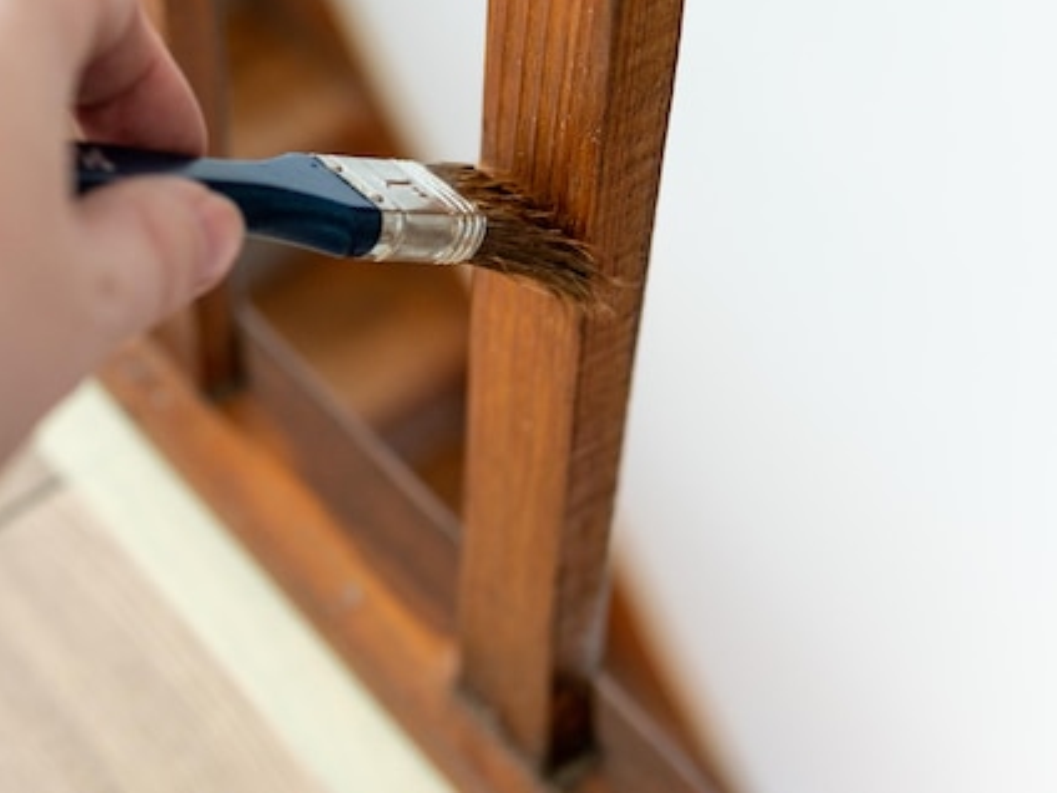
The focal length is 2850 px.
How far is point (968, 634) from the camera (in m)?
0.81
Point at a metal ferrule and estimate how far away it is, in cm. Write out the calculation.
Location: (412, 210)
Edges: (317, 155), (474, 253)
Size in the image = sqrt((474 - 317)^2 + (253 - 155)^2) = 185 px
Actual size ≈ 3.8 cm
Distance = focal length * actual size / size in the image = 2850 * 3.8 / 185 = 58.5 cm
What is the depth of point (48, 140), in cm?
49.9
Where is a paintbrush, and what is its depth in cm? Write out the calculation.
Location: (375, 213)
Edges: (76, 153), (589, 253)
Size in the image = sqrt((589 - 76)^2 + (253 - 153)^2) = 523 px
Actual size ≈ 10.8 cm
Distance = focal length * actual size / size in the image = 2850 * 10.8 / 523 = 58.9 cm
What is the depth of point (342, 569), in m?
0.82
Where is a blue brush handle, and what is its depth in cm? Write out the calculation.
Location: (258, 193)
Edges: (78, 150), (377, 223)
Size in the image = sqrt((377 - 78)^2 + (223 - 150)^2) = 308 px
Actual size ≈ 6.1 cm
Distance = focal length * actual size / size in the image = 2850 * 6.1 / 308 = 56.4 cm
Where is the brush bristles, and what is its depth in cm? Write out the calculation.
Location: (524, 238)
Edges: (430, 165), (597, 300)
Size in the image = sqrt((597 - 430)^2 + (300 - 165)^2) = 215 px
Actual size ≈ 4.6 cm
Distance = focal length * actual size / size in the image = 2850 * 4.6 / 215 = 61.0 cm
